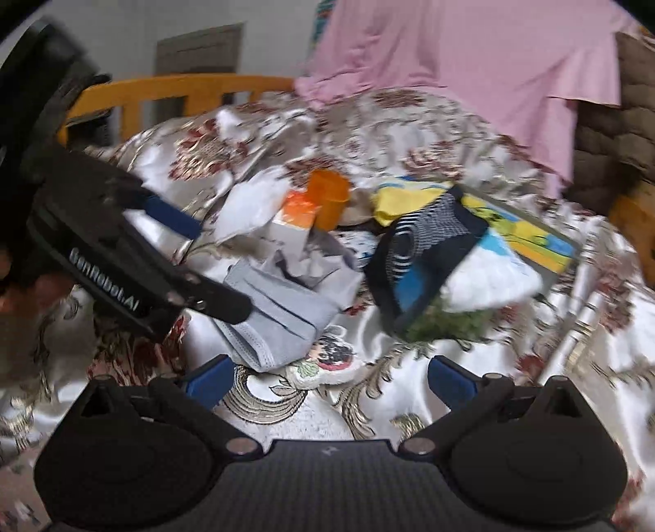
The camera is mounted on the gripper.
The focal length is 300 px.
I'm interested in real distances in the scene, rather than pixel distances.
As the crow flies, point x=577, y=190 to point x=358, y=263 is seventy-four centimetres.
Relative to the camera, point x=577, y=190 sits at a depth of sixty centimetres.
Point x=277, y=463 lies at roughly five centimetres from the camera.
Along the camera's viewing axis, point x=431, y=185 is thirty-three centimetres out.
